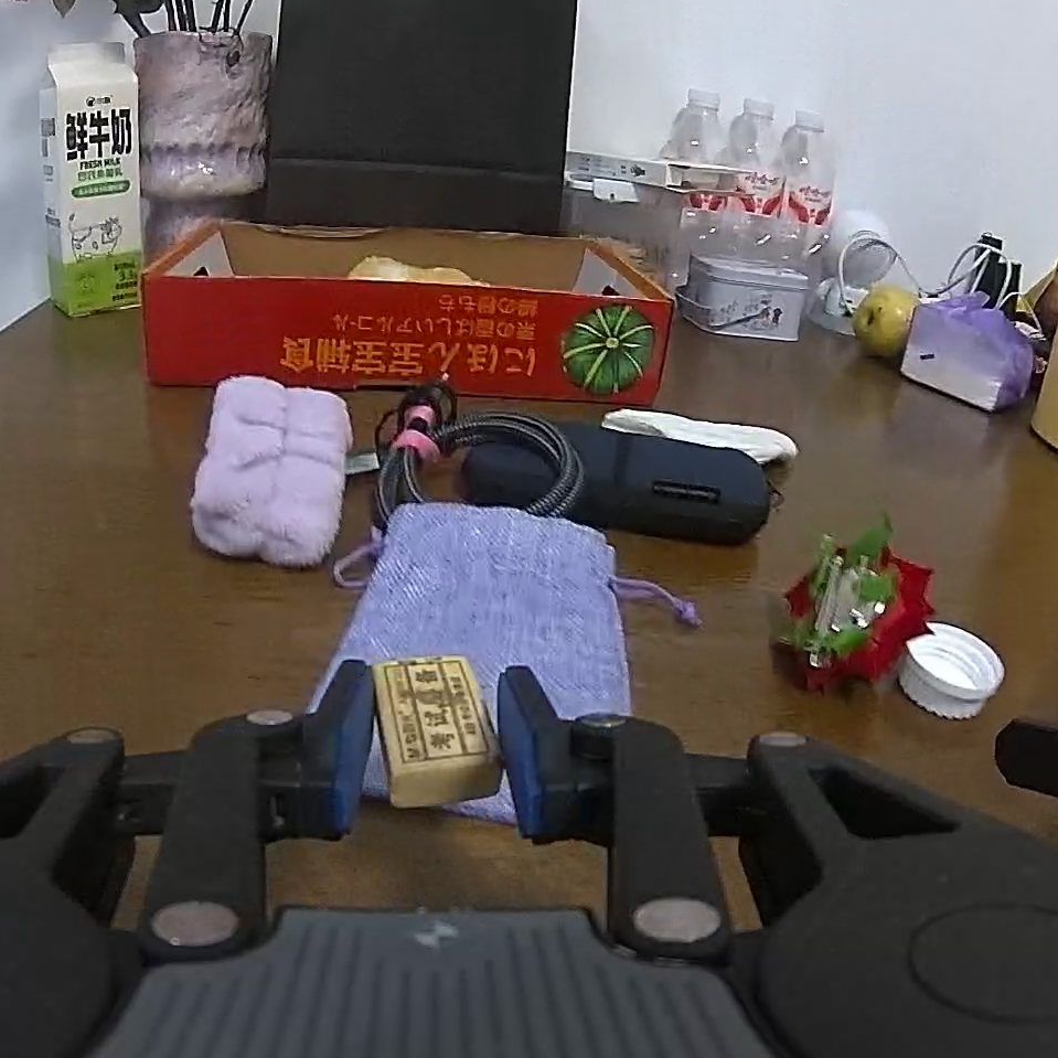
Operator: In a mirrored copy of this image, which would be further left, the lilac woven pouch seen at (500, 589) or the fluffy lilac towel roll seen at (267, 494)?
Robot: the lilac woven pouch
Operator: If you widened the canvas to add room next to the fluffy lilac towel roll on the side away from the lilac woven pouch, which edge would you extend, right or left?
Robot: left
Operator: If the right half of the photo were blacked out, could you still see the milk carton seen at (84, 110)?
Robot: yes
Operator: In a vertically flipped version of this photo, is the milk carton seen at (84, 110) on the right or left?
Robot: left
